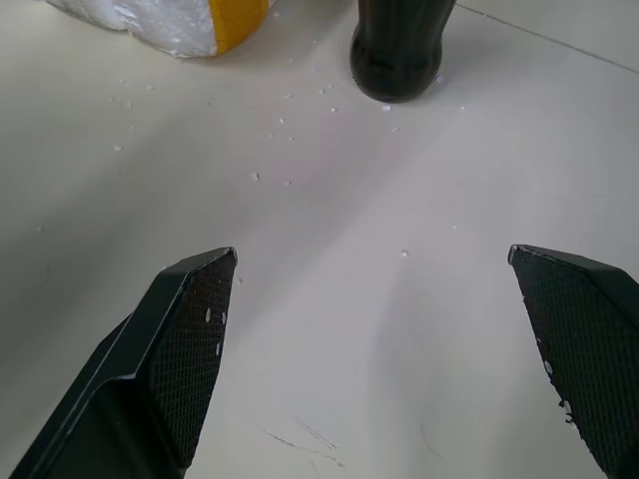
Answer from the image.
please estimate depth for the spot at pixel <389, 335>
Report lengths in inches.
7.6 inches.
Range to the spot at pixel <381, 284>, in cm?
20.5 centimeters.
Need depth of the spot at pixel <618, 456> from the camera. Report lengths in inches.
2.5 inches.
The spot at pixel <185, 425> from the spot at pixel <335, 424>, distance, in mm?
126 millimeters.
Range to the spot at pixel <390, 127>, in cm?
25.2 centimeters.
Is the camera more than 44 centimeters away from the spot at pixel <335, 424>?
No.
